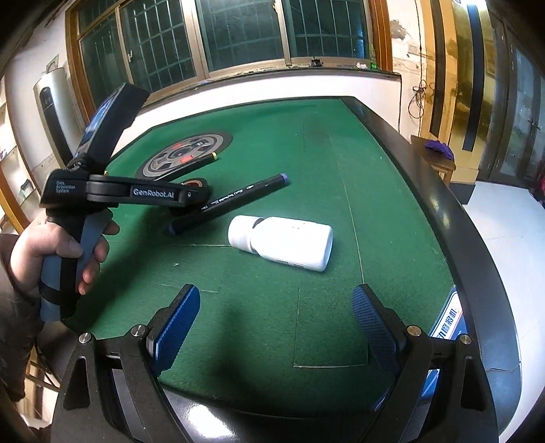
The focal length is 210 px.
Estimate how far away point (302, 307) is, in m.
0.130
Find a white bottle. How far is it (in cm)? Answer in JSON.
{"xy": [283, 242], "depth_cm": 13.7}
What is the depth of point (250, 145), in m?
0.341
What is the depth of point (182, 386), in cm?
9.6
